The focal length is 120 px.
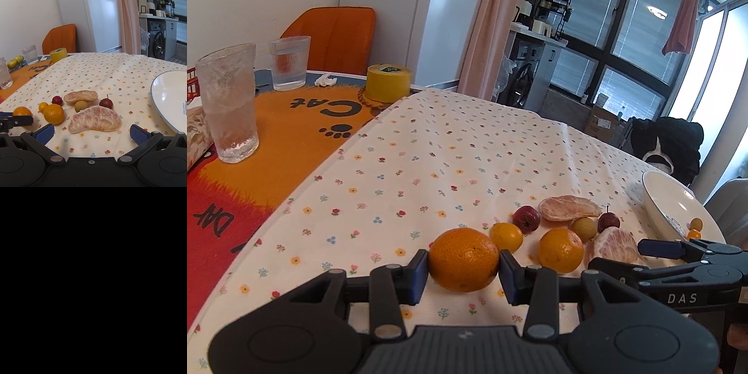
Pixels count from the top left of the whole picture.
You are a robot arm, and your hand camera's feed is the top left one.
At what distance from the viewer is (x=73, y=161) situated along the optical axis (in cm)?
5.4

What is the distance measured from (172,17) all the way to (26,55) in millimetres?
2636

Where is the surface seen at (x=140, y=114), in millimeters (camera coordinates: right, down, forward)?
(85, 38, 200)

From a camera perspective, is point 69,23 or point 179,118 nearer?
point 179,118

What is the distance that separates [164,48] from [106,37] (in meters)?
1.316

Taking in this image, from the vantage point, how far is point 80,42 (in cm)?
105.9

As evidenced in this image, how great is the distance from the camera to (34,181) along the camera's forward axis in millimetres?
35

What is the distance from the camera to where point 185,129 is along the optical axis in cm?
14.9

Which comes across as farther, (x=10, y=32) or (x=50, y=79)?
(x=10, y=32)

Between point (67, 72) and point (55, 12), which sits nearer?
point (67, 72)

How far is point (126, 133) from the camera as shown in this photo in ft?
0.578

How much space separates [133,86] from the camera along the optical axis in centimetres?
27.4

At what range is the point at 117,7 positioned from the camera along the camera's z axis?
0.885 meters

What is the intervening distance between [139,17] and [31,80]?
1.442 m

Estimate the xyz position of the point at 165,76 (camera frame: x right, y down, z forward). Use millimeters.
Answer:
(159, -38, 227)

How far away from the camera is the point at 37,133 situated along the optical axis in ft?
0.308

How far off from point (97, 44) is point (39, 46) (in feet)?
2.229
